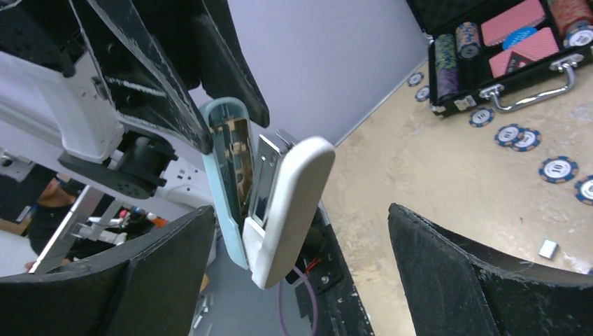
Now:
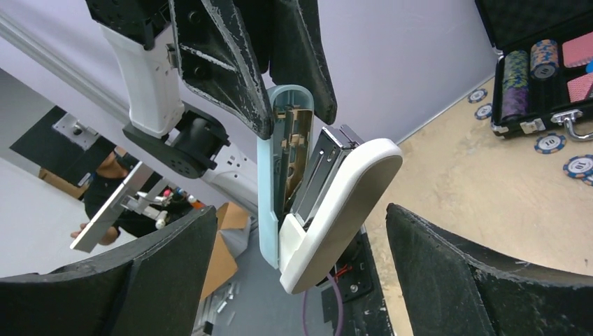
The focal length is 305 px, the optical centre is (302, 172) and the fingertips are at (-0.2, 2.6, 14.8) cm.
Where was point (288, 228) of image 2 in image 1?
[249, 230]
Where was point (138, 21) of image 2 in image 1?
[50, 50]
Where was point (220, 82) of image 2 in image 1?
[154, 106]
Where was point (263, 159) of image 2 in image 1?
[211, 171]
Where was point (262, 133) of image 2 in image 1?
[203, 149]
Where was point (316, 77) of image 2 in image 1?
[243, 87]
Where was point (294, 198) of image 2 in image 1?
[248, 202]
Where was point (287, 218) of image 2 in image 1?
[246, 221]
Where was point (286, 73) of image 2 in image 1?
[216, 86]
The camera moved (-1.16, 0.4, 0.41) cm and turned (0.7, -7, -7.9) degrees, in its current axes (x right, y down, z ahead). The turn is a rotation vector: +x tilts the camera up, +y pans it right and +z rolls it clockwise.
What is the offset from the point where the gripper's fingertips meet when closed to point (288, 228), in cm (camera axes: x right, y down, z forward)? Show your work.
Same point in image 1: (249, 230)
Lens distortion: small
Corrected for the turn = (249, 230) rotated by (-0.7, 7, 7.9) degrees = (279, 228)
Parallax in x = 279 - 288 = -9 px, too small to triangulate
Depth by eye: about 14.9 cm
Right of the camera = (x - centre x) * depth / focal length = (288 - 302) * 14.9 / 305 = -0.7 cm
Down from the camera = (y - centre y) * depth / focal length = (228 - 172) * 14.9 / 305 = 2.7 cm
From the fingertips = (right, down, depth) - fingertips = (-0.7, 2.7, 14.9) - (-0.2, 2.6, 14.8) = (-0.5, 0.1, 0.1) cm
Between the fingers? yes
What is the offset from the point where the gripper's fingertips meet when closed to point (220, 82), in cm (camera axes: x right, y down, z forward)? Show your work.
Same point in image 1: (154, 106)
Lens distortion: too large to triangulate
Depth by eye: about 17.6 cm
Right of the camera = (x - centre x) * depth / focal length = (220 - 302) * 17.6 / 305 = -4.7 cm
Down from the camera = (y - centre y) * depth / focal length = (82 - 172) * 17.6 / 305 = -5.2 cm
From the fingertips = (right, down, depth) - fingertips = (-4.7, -5.2, 17.6) - (-0.2, 2.6, 14.8) = (-4.5, -7.8, 2.8) cm
Between the fingers? no
